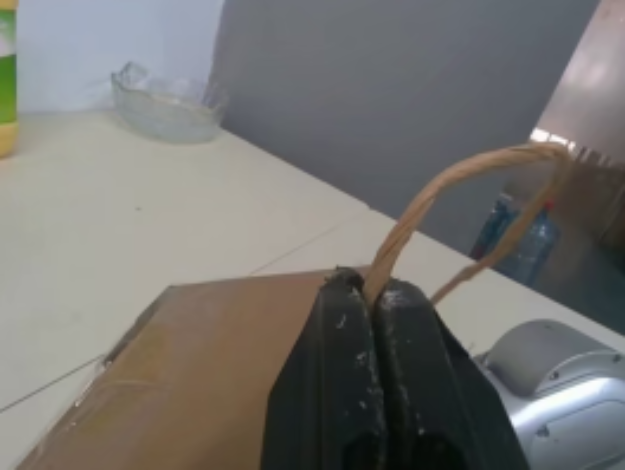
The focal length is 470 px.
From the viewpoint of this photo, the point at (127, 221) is 45 cm away.
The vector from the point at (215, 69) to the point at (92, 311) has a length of 59 cm.
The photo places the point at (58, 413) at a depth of 26 cm.
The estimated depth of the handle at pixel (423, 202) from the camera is 9 cm.
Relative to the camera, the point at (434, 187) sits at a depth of 9 cm.
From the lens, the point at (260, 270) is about 45 cm away.
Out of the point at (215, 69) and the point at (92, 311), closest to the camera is the point at (92, 311).
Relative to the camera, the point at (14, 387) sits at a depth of 27 cm.
